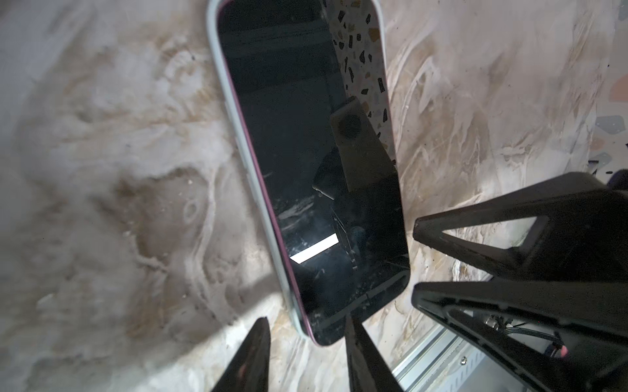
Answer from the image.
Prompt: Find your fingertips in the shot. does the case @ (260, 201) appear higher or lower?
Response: higher

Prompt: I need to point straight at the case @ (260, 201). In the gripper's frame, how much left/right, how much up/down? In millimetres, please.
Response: left: 21mm; up: 46mm

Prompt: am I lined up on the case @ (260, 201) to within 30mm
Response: nope

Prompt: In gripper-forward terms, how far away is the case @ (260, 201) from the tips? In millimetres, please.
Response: 26mm

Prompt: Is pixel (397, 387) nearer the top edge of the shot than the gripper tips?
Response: nope

